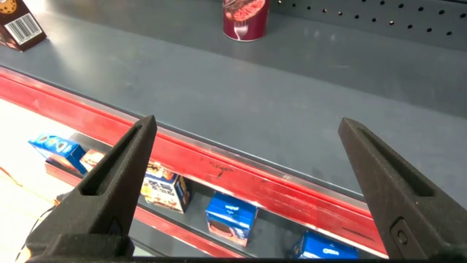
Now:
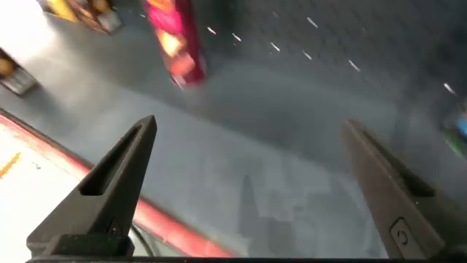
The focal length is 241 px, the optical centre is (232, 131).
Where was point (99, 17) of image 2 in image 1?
out of view
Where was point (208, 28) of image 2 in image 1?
out of view
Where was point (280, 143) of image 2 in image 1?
[353, 87]
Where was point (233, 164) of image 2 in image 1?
[312, 108]
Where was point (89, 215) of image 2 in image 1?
on the gripper
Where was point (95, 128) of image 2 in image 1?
[129, 82]
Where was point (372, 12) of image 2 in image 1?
out of view
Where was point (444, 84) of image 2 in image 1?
out of view
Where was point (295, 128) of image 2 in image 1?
[362, 72]
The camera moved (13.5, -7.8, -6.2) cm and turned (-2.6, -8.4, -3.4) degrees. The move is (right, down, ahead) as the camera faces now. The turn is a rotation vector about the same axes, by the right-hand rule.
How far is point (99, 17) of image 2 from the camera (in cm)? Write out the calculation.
Match in image 1: out of view, so can't triangulate
Depth ≈ 47.7 cm
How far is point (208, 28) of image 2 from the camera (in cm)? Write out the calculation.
Match in image 1: out of view, so can't triangulate
Depth ≈ 42.0 cm
